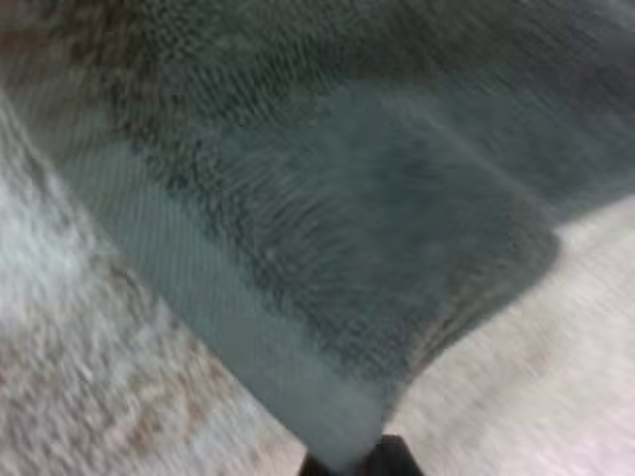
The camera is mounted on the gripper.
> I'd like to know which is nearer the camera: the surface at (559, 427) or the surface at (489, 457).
I'd say the surface at (489, 457).
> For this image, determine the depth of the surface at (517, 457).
It's about 0.179 m away.
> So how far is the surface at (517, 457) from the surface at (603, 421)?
They're about 0.037 m apart.
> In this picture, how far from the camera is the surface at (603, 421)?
It's about 0.196 m away.
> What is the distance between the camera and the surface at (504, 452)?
Somewhere near 0.170 m.
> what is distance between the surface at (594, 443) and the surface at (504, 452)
I'd say 0.044 m.
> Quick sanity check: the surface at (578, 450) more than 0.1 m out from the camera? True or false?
true
